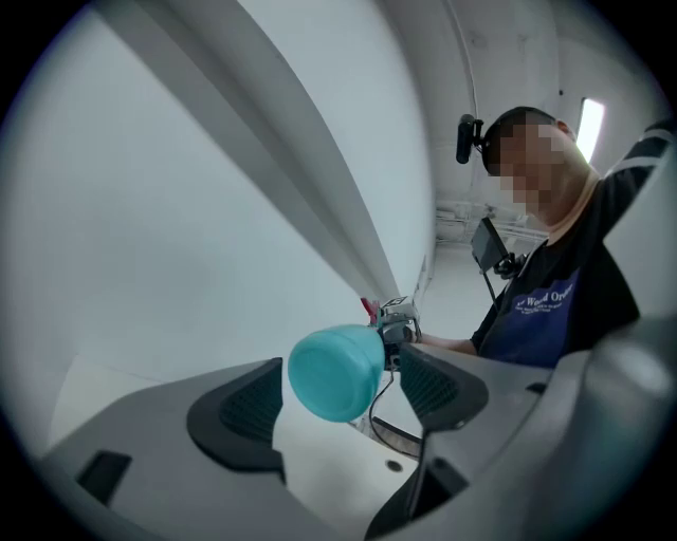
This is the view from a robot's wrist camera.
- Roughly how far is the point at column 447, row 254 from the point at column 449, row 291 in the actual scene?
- 68.6 centimeters
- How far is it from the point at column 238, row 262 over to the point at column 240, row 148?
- 29.3 centimeters
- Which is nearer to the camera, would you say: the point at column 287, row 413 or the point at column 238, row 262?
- the point at column 238, row 262
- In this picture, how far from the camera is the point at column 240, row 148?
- 30.2 centimeters
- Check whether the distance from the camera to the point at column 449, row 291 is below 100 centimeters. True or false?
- false
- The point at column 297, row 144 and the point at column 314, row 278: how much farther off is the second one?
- 23.7 centimeters
